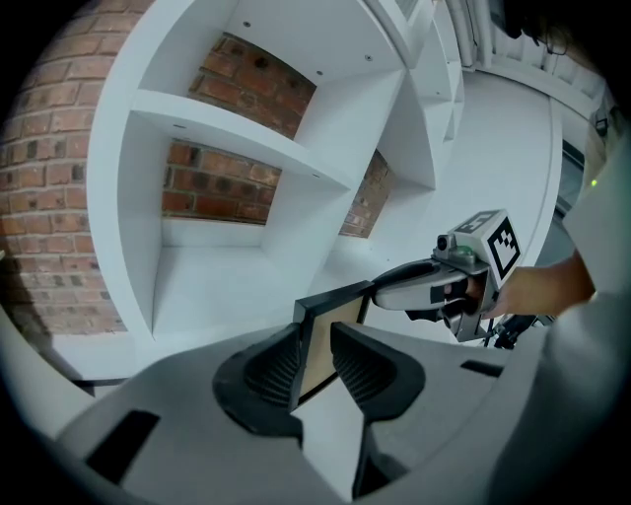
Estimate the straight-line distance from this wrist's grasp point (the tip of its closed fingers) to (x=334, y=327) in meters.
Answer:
0.009

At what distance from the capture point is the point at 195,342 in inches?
5.74

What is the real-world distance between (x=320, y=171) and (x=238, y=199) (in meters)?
0.342

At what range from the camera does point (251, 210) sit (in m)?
0.449

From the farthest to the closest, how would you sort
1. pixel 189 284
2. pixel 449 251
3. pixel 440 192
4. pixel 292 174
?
pixel 440 192, pixel 292 174, pixel 189 284, pixel 449 251

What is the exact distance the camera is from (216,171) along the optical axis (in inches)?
12.57

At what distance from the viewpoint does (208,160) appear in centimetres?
29.2

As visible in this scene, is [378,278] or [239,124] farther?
[378,278]

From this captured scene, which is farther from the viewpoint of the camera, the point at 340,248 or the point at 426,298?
the point at 340,248

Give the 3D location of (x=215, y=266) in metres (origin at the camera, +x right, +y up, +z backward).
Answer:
(-0.222, -0.033, -0.286)

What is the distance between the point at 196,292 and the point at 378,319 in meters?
0.430

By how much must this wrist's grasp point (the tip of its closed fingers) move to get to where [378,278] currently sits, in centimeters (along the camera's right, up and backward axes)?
(7.2, 1.8, -7.8)

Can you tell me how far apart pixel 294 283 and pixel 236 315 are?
5.31 inches

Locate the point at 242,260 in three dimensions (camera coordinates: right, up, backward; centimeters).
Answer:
(-18.8, -2.3, -34.6)

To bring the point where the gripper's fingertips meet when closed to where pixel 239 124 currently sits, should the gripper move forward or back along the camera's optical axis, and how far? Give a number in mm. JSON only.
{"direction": "back", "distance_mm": 21}

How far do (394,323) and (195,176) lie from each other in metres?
0.677

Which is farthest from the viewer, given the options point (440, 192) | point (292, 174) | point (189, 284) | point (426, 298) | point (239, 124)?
point (440, 192)

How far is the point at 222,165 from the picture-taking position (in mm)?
321

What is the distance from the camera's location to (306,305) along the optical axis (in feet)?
0.378

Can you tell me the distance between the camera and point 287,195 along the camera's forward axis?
0.335 m

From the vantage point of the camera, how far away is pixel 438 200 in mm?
649

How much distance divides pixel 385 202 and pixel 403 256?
1.167 ft

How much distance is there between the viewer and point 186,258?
0.260 m

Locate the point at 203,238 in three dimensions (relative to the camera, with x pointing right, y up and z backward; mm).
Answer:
(-280, 33, -312)

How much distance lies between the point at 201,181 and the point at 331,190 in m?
0.341

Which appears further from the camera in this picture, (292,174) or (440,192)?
(440,192)

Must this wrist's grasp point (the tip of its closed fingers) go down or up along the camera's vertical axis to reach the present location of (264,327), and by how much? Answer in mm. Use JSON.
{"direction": "down", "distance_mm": 72}
